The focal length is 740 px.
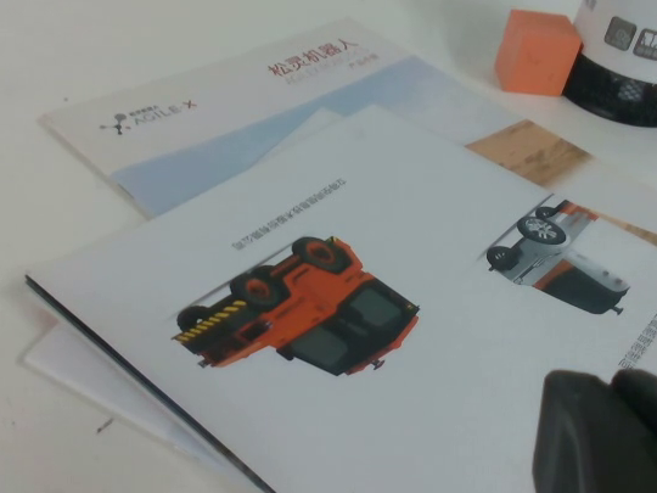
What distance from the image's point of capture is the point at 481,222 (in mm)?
340

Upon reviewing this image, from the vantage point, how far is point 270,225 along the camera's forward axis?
329 mm

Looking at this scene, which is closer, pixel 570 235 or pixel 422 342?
pixel 422 342

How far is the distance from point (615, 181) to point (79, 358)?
272 mm

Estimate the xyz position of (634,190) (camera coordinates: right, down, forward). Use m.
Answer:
(0.154, -0.028, 0.377)

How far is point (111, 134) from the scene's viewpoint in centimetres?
37.8

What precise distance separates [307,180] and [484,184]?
0.087 m

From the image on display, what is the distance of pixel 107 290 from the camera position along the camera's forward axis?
28.6 cm

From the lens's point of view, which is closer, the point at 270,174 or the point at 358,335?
the point at 358,335

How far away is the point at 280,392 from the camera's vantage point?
0.849ft

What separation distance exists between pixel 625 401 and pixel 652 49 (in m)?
0.355

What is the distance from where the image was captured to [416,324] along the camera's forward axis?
28.7 centimetres

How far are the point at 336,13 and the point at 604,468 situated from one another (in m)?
0.466

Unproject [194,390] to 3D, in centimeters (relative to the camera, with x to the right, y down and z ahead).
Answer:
(-4.7, 5.0, 25.6)

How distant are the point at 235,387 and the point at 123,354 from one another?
42 millimetres

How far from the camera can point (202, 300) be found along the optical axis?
0.289m

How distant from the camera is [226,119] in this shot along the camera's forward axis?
0.400 metres

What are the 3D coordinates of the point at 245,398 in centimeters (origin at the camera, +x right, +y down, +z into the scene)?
(-2.9, 5.3, 25.5)

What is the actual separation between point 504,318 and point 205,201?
0.467ft

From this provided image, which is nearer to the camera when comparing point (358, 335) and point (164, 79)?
point (358, 335)

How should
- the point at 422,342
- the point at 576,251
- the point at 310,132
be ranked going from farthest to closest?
the point at 310,132
the point at 576,251
the point at 422,342

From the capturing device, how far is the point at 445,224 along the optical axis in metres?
0.337

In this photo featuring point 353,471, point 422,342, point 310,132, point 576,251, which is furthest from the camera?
point 310,132
